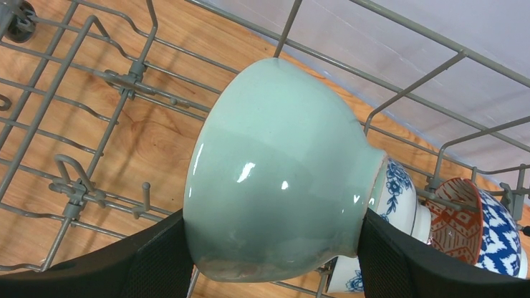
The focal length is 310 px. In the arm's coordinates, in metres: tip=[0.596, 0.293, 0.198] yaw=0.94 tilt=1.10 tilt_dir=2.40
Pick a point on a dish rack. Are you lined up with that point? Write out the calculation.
Dish rack: pixel (17, 19)
Where the gripper would land, going straight down: (277, 210)
Offset right in the picture ≈ -0.200 m
Offset up in the picture ≈ 0.162 m
Picture right, in the arm's axes = (cos(yaw), sin(yaw)) = (cos(0.94), sin(0.94)) = (0.590, 0.808)
Picture up, in the arm's axes = (-sin(yaw), cos(yaw)) = (-0.808, 0.590)
Move = offset right × picture right + offset up × picture up = -0.200 × (0.590, 0.808) + 0.162 × (-0.808, 0.590) = (-0.249, -0.066) m
New position = tip + move = (0.596, 0.293) + (-0.249, -0.066) = (0.347, 0.227) m
Distance to move = √((-0.249)² + (-0.066)²) = 0.258 m
Lined up (within 0.02 m)? 0.258 ≥ 0.02, so no
